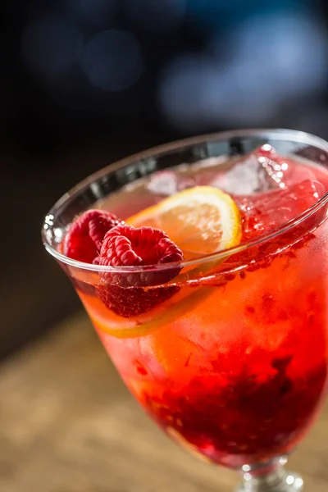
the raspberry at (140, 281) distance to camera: 26.6 cm
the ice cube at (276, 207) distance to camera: 29.3 cm
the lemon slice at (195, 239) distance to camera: 28.8 cm
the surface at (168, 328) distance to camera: 27.3 cm
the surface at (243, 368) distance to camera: 27.7 cm
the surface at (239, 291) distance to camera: 26.8 cm
